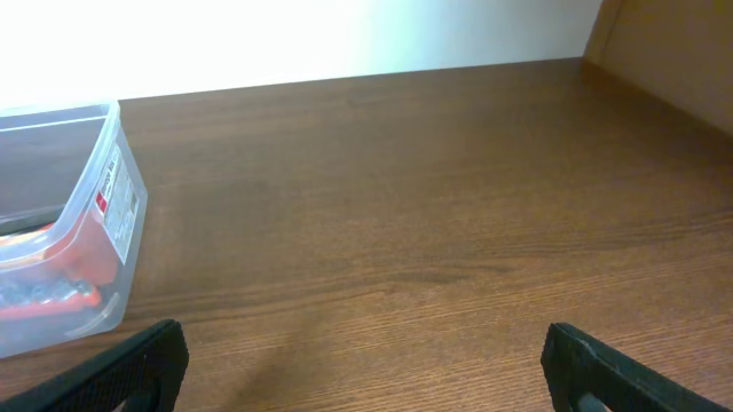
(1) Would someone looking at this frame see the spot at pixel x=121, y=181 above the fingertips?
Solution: Yes.
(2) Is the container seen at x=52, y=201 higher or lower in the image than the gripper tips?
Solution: The container seen at x=52, y=201 is higher in the image.
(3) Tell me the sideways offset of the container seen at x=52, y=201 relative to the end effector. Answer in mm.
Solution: Taken left-right from the claw, the container seen at x=52, y=201 is located 298 mm to the left.
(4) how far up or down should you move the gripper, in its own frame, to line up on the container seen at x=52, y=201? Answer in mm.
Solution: The gripper's vertical error to the container seen at x=52, y=201, expressed in its own frame, is 72 mm down.
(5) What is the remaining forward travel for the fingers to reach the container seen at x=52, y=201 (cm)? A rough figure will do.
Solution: The forward distance from the fingertips along the tool axis to the container seen at x=52, y=201 is 25 cm.
